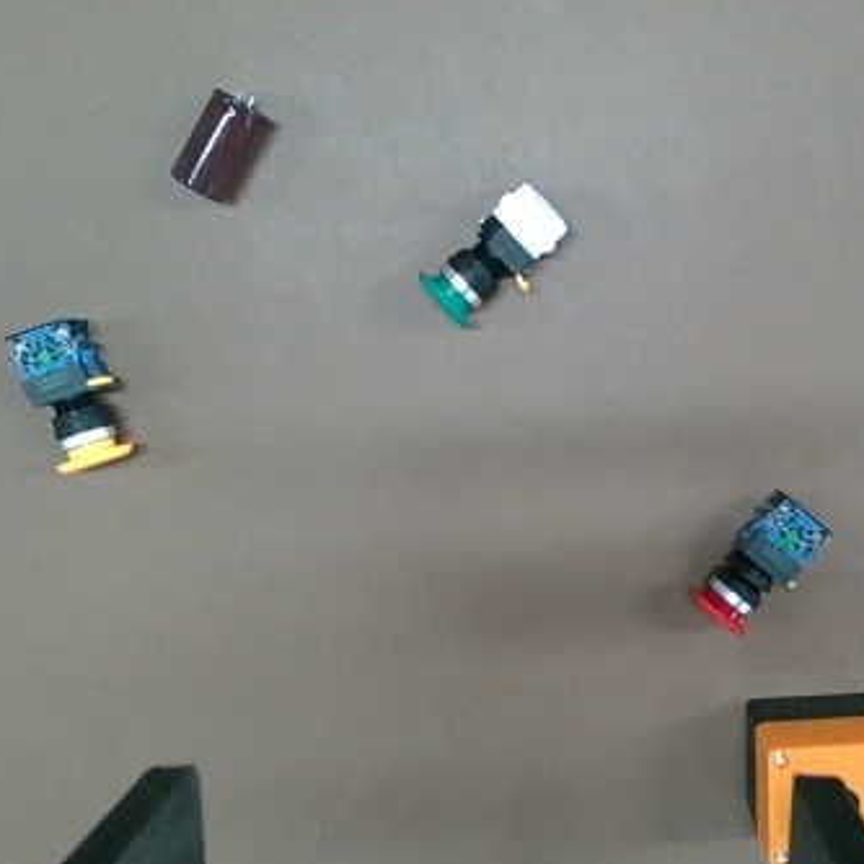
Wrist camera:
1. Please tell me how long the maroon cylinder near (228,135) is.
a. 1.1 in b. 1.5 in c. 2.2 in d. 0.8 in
c.
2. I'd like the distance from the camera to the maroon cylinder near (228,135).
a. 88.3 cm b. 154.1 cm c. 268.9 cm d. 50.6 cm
d.
